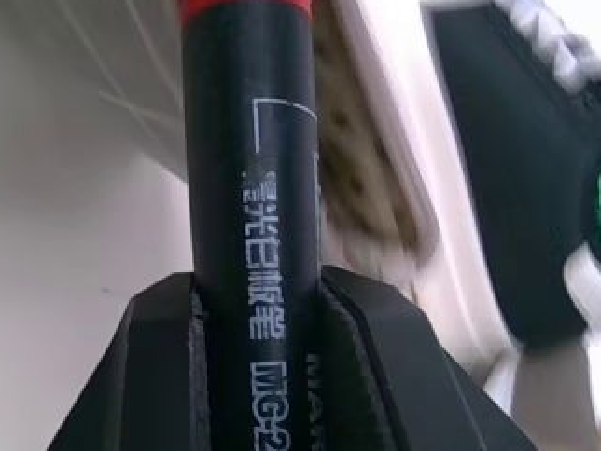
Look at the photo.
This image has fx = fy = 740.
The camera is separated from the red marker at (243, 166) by 8 centimeters.
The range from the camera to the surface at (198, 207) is 9 centimeters.
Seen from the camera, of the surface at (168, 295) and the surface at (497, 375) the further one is the surface at (497, 375).
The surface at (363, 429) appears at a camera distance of 7 centimeters.
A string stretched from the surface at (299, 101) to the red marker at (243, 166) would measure 1 centimeter.
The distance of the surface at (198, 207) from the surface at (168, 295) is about 1 centimeter.
